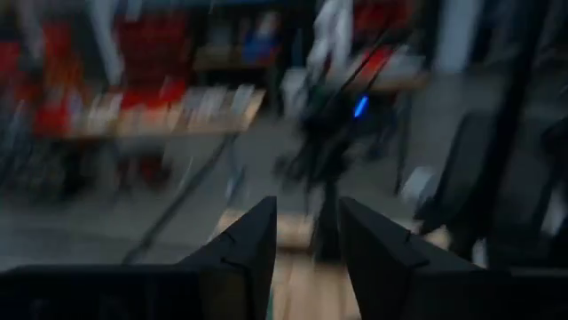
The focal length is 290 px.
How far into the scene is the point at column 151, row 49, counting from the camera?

Approximately 424.8 centimeters.

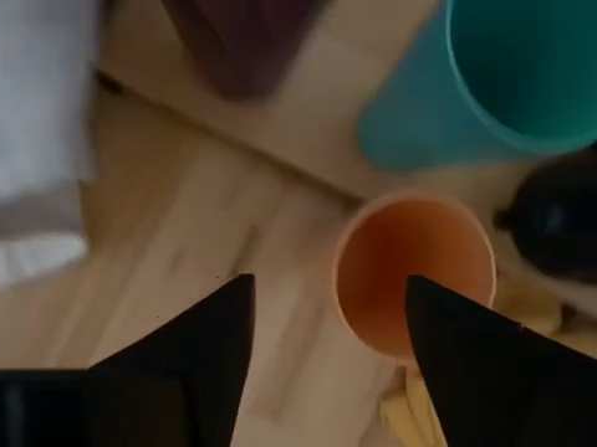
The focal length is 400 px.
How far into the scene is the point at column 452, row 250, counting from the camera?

Approximately 20.0 centimeters.

